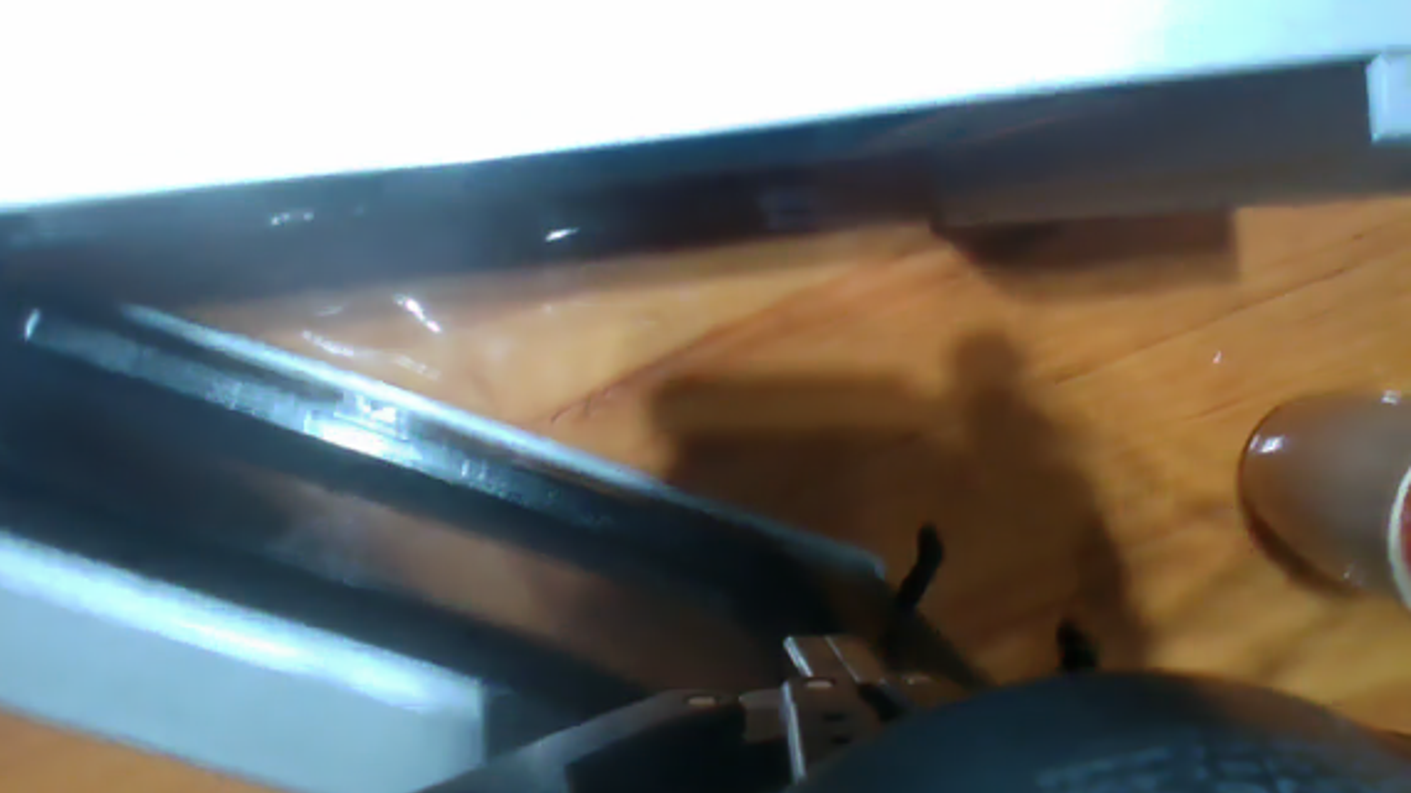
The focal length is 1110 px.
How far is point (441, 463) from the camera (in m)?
0.440
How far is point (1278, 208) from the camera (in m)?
0.464
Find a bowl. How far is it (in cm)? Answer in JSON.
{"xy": [1333, 490], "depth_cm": 42.3}
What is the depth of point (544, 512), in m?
0.439
